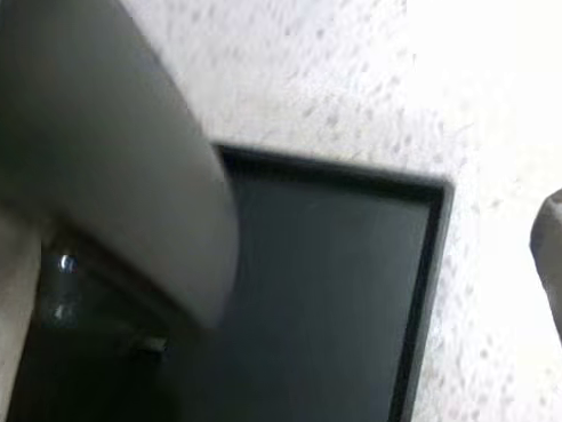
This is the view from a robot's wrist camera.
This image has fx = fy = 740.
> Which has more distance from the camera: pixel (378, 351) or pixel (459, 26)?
pixel (459, 26)
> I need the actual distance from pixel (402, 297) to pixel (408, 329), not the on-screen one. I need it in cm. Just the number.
1.2
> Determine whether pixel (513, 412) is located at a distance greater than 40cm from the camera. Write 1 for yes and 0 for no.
0
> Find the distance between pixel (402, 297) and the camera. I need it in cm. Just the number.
26.4
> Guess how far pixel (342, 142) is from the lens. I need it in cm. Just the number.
29.3
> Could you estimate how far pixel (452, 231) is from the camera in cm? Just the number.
27.8
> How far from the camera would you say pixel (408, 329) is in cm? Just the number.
26.2
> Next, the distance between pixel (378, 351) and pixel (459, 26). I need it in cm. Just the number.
13.8
